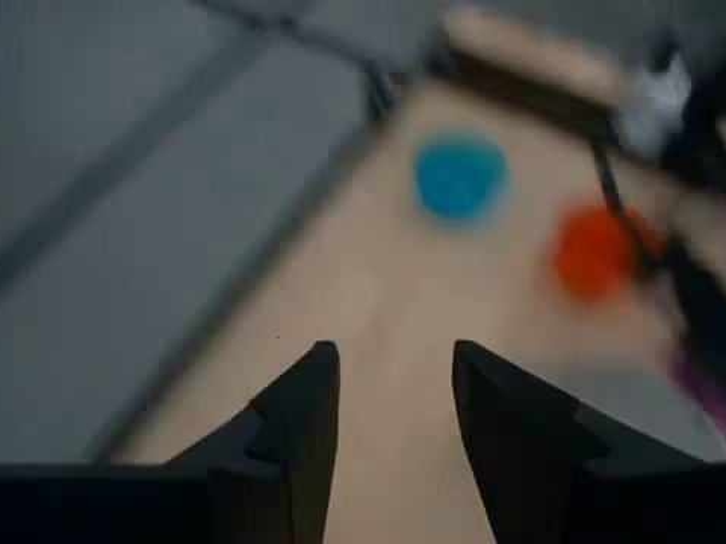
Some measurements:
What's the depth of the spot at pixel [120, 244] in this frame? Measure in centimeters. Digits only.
143.9

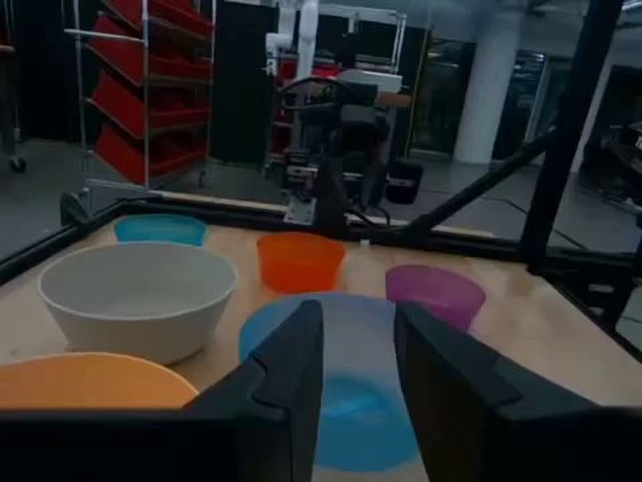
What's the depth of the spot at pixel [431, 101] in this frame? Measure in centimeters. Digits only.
494.5

